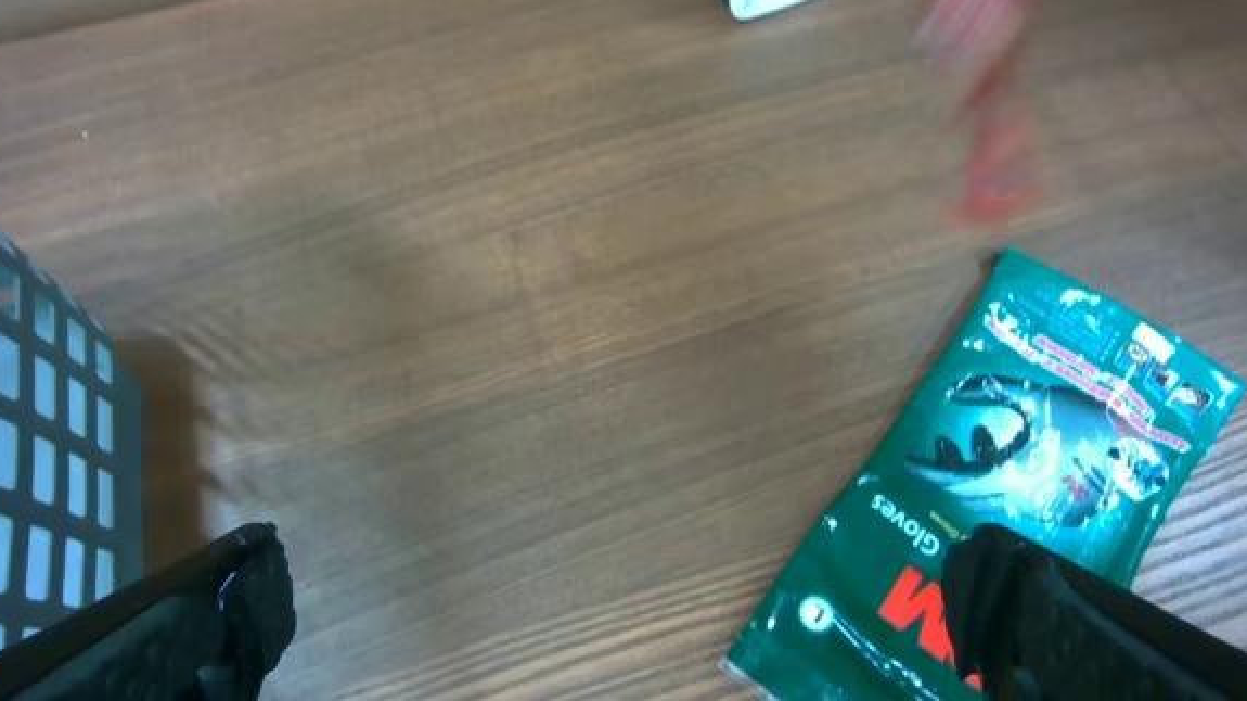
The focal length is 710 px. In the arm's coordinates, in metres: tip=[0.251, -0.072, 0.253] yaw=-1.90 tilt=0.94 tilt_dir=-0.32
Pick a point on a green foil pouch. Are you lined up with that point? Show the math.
Green foil pouch: at (1048, 439)
Going straight down, the gripper lands at: (629, 644)
Error right in the picture ≈ 0.217 m
Error up in the picture ≈ 0.096 m
Picture right, in the arm's axes = (cos(yaw), sin(yaw)) = (cos(-1.90), sin(-1.90)) = (-0.323, -0.946)
Picture up, in the arm's axes = (-sin(yaw), cos(yaw)) = (0.946, -0.323)
Move = error right × picture right + error up × picture up = 0.217 × (-0.323, -0.946) + 0.096 × (0.946, -0.323) = (0.021, -0.236) m
Goal = tip + move = (0.251, -0.072) + (0.021, -0.236) = (0.272, -0.308) m
Distance to move = √(0.021² + (-0.236)²) = 0.237 m
Lined up (within 0.02 m)? 0.237 ≥ 0.02, so no
